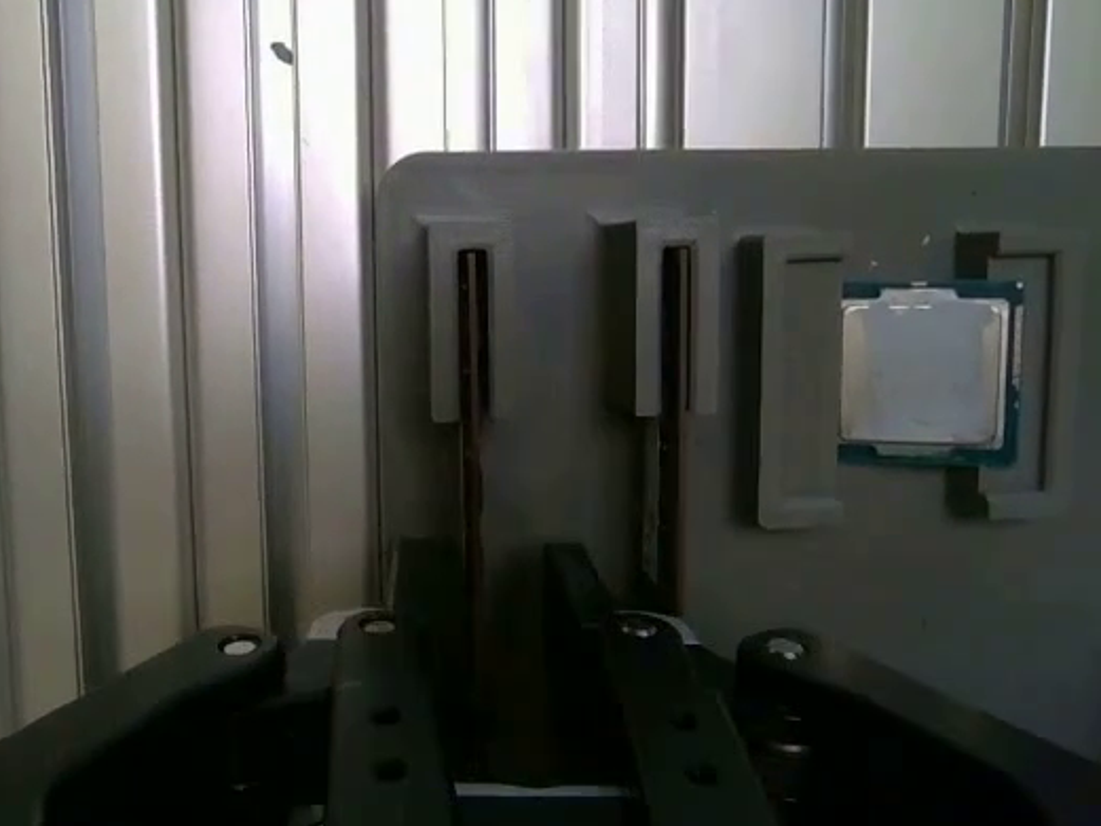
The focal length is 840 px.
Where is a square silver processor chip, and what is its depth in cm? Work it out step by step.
Pixel: (928, 351)
Endpoints: (930, 286), (930, 457)
Size in the image = 457 - 286 = 171 px
Physical size ≈ 3.4 cm
Distance from the camera = focal length · physical size / size in the image = 840 · 3.4 / 171 = 16.7 cm
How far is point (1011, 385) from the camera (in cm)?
16.2
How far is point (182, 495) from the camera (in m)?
0.17
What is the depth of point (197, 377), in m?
0.17
